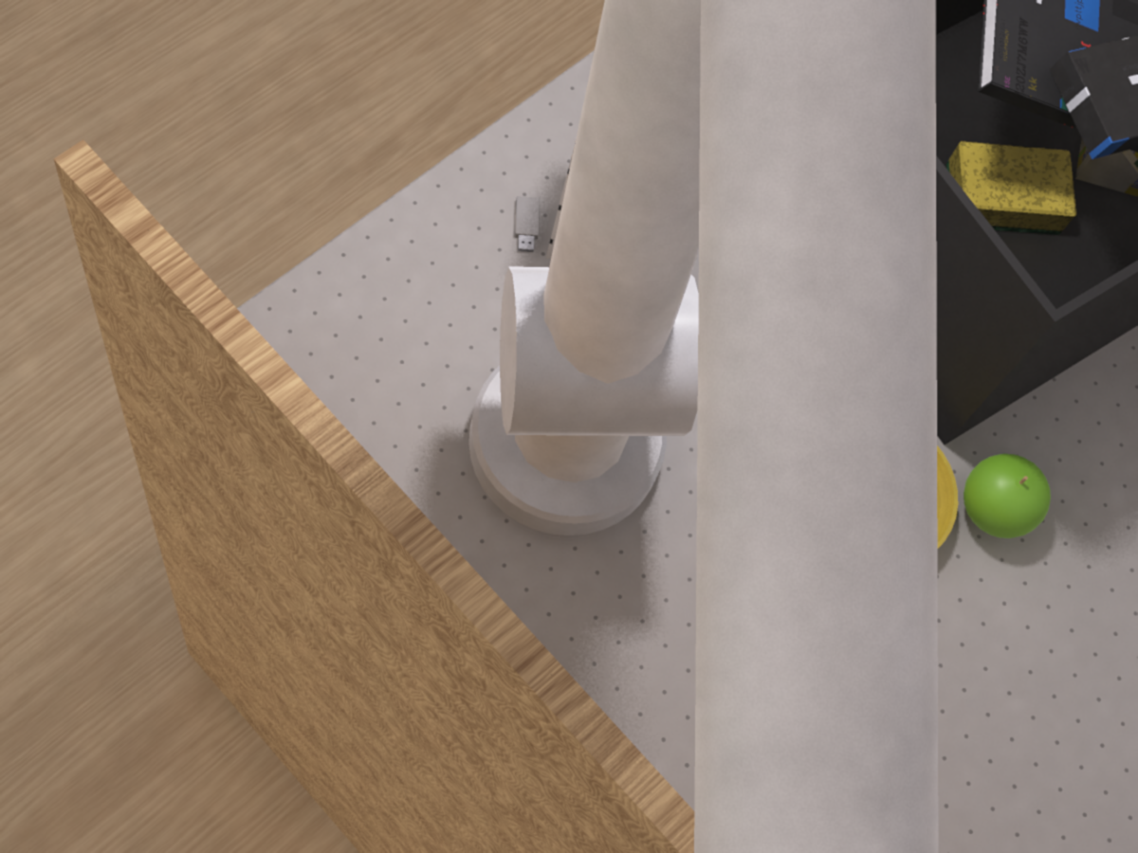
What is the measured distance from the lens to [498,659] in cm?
92.5

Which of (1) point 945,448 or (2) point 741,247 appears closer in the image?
(2) point 741,247

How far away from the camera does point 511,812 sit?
1152 mm

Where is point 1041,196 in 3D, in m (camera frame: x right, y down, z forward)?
(0.369, -0.180, 1.389)

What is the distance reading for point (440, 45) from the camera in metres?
2.326

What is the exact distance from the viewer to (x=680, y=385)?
3.622 ft

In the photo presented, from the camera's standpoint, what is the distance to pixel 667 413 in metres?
1.116

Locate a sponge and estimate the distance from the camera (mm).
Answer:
(1017, 186), 1389 mm

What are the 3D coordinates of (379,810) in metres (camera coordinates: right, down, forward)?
(-0.171, 0.348, 1.610)

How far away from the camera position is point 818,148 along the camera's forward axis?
0.580 meters

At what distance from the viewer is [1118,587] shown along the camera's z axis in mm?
1315

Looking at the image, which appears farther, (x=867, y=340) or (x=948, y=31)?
(x=948, y=31)

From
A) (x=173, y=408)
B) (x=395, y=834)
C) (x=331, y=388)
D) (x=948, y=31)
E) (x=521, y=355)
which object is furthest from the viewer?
(x=395, y=834)

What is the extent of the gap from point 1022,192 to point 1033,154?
3.8 cm

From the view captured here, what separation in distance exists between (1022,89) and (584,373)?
1.334 feet

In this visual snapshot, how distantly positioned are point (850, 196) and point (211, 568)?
0.997 metres

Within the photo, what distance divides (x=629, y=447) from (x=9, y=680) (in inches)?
38.77

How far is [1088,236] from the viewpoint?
1421 millimetres
